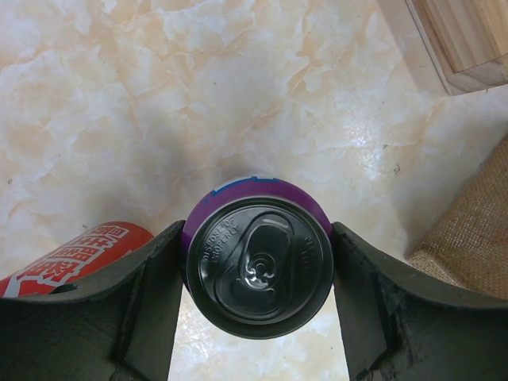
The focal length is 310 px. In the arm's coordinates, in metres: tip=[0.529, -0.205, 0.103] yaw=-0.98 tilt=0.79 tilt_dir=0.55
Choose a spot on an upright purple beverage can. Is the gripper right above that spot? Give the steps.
Upright purple beverage can: pixel (258, 266)
Spot straight below the gripper: (259, 230)
Error right in the image ≈ -0.001 m
Error up in the image ≈ -0.007 m
Image right, in the arm's axes = (cos(yaw), sin(yaw)) = (cos(-0.98), sin(-0.98)) = (0.557, -0.830)
Image up, in the arm's axes = (-sin(yaw), cos(yaw)) = (0.830, 0.557)
Move = error right × image right + error up × image up = -0.001 × (0.557, -0.830) + (-0.007) × (0.830, 0.557) = (-0.006, -0.003) m
Target = tip + move = (0.529, -0.205) + (-0.006, -0.003) = (0.523, -0.208) m
Distance to move = √((-0.006)² + (-0.003)²) = 0.007 m
Lined up (within 0.02 m)? 0.007 < 0.02, so yes
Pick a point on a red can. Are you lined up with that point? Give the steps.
Red can: pixel (79, 258)
Spot straight below the gripper: (259, 230)
Error right in the image ≈ -0.087 m
Error up in the image ≈ -0.013 m
Image right, in the arm's axes = (cos(yaw), sin(yaw)) = (cos(-0.98), sin(-0.98)) = (0.557, -0.830)
Image up, in the arm's axes = (-sin(yaw), cos(yaw)) = (0.830, 0.557)
Move = error right × image right + error up × image up = -0.087 × (0.557, -0.830) + (-0.013) × (0.830, 0.557) = (-0.059, 0.065) m
Target = tip + move = (0.529, -0.205) + (-0.059, 0.065) = (0.470, -0.140) m
Distance to move = √((-0.059)² + 0.065²) = 0.088 m
Lined up (within 0.02 m)? 0.088 ≥ 0.02, so no
